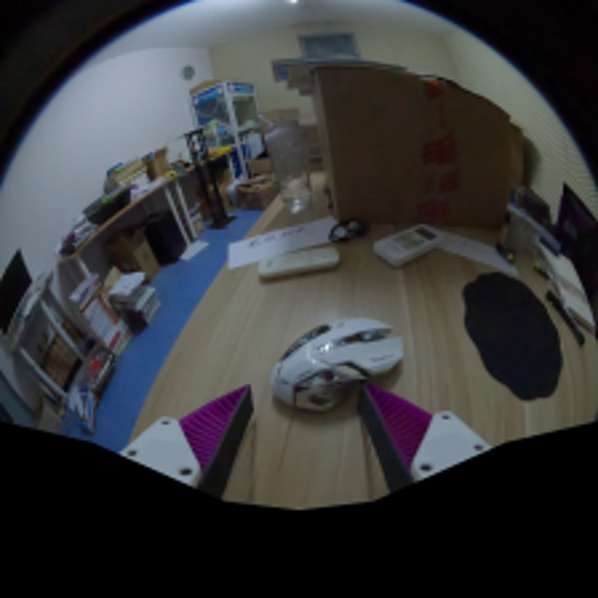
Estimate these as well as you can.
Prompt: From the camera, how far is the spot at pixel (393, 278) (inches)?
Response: 11.9 inches

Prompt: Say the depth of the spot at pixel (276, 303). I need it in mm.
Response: 304 millimetres

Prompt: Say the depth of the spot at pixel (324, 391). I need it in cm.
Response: 17.6 centimetres

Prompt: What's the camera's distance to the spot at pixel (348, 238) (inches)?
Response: 15.2 inches

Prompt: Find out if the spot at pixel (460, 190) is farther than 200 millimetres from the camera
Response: yes

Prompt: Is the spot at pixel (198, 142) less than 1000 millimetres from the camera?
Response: no

